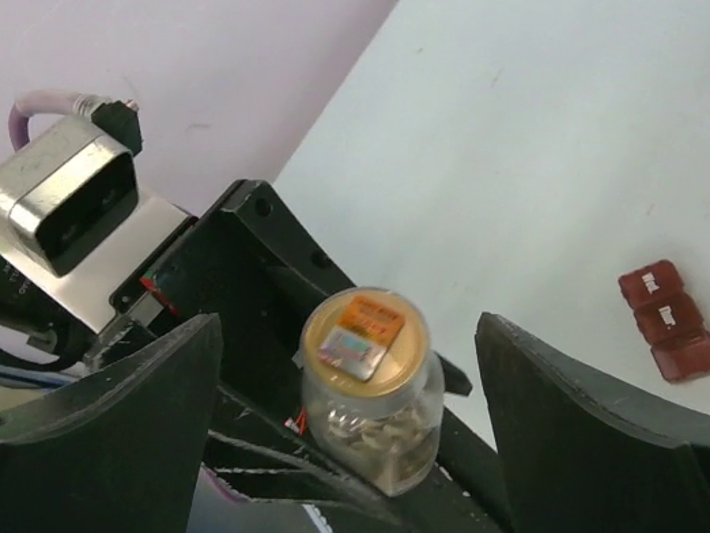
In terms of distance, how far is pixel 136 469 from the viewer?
9.3cm

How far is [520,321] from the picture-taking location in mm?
469

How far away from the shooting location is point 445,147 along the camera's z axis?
59.9 cm

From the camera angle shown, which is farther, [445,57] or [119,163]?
[445,57]

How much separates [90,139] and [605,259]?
402 mm

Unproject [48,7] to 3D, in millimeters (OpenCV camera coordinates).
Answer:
(-339, -287, 579)

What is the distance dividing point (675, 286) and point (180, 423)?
14.97 inches

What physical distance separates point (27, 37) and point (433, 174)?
18.71 inches

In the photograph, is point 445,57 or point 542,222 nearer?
point 542,222

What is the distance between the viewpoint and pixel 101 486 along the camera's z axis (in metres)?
0.080

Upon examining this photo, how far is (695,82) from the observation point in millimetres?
451

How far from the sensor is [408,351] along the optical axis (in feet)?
0.532

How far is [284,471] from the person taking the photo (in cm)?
20.2

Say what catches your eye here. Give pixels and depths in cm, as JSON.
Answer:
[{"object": "red pill box", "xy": [671, 322], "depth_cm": 37.5}, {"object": "pills", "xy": [372, 439], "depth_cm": 17.9}, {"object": "bench", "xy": [563, 116], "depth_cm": 52.0}]

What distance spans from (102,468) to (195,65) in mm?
699

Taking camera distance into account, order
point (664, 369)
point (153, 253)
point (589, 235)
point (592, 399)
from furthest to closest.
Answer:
point (589, 235) → point (664, 369) → point (153, 253) → point (592, 399)

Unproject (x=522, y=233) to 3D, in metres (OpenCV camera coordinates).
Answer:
(0.157, -0.031, 0.500)

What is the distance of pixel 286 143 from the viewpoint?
813 mm
